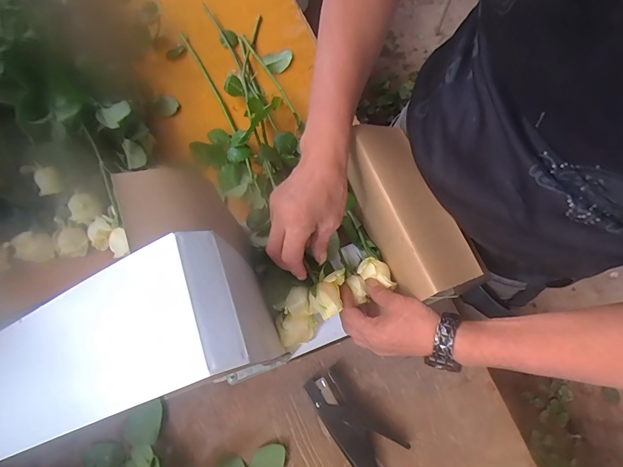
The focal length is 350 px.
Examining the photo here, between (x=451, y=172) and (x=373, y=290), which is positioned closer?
(x=451, y=172)

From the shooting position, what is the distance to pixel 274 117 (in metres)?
0.620

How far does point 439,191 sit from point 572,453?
1194 millimetres

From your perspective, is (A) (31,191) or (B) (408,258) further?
(A) (31,191)

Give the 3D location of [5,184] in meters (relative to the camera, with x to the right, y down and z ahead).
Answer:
(-0.429, -0.068, 0.515)

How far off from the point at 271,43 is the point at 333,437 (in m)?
0.675

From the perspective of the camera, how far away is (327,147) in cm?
38.0

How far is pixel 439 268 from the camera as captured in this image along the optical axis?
1.150 feet

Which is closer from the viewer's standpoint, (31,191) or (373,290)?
(373,290)

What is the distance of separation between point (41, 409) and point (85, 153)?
354 millimetres

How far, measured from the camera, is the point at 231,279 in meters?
0.442

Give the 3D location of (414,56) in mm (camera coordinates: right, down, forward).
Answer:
(478, -807, 1610)

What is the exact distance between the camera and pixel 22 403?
0.371 meters

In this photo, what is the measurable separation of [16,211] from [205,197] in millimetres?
308

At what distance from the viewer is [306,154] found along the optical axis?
1.288ft

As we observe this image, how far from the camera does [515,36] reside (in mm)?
229

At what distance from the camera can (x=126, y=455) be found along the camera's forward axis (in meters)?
0.454

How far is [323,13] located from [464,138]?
0.213 m

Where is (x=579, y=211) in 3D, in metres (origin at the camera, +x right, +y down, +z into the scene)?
(0.203, -0.016, 0.253)

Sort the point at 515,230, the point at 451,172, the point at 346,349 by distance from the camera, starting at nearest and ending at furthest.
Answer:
1. the point at 515,230
2. the point at 451,172
3. the point at 346,349

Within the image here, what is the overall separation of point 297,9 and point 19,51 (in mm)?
471

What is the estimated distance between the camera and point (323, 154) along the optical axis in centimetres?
38.0

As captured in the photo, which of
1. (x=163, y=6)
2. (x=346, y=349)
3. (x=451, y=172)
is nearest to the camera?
(x=451, y=172)
